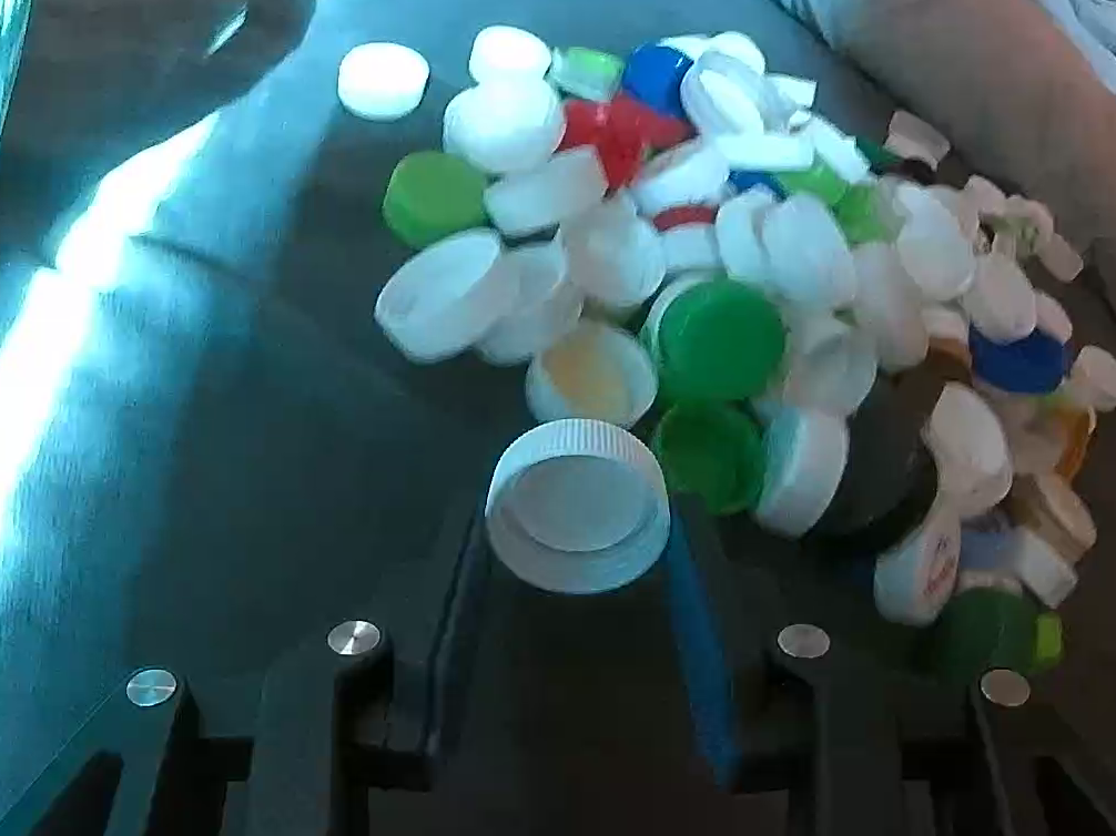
[request] is the white cap located at (579, 496) thinner than 8 centimetres across
[reply] yes
[request] Give me the depth of the white cap located at (579, 496). Reply in plain English.
[reply] 11.4 centimetres from the camera.
